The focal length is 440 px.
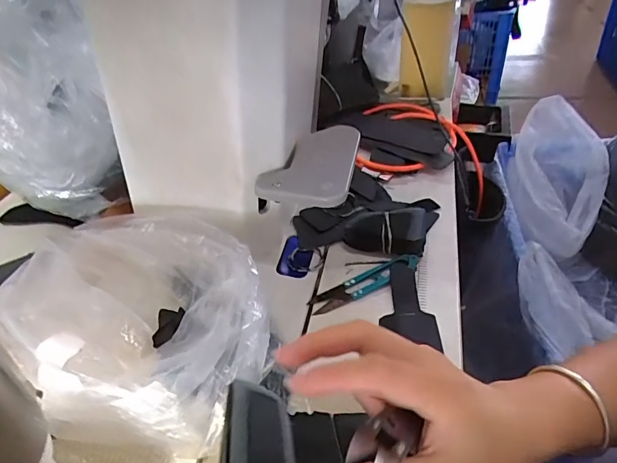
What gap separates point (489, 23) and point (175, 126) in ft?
4.608

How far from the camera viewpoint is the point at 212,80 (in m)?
0.290

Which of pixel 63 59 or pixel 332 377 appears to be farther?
pixel 63 59

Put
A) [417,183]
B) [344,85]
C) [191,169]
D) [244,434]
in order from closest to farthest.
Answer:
[244,434]
[191,169]
[417,183]
[344,85]

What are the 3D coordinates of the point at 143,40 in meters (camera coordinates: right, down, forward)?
(-0.107, -0.124, 0.285)

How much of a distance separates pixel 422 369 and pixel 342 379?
0.141 feet

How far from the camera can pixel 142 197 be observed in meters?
0.375

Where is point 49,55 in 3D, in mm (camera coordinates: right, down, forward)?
(-197, -133, 334)

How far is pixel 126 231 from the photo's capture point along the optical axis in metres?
0.361

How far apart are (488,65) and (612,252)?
102.1 centimetres

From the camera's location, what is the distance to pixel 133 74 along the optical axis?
303 mm

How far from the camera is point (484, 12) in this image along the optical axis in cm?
138.9

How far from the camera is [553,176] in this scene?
0.823 meters

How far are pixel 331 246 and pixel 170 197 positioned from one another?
0.500 ft

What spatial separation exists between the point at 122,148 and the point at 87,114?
0.144 feet

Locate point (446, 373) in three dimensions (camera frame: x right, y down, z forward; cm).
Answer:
(7.0, 7.2, 22.5)

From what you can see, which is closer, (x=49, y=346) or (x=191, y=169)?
(x=49, y=346)

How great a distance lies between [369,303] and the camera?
36.2 centimetres

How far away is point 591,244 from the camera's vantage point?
735 mm

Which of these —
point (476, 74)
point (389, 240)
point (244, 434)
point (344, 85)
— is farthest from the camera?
point (476, 74)

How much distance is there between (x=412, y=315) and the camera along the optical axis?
0.349 metres

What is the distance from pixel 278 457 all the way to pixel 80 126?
0.292 meters
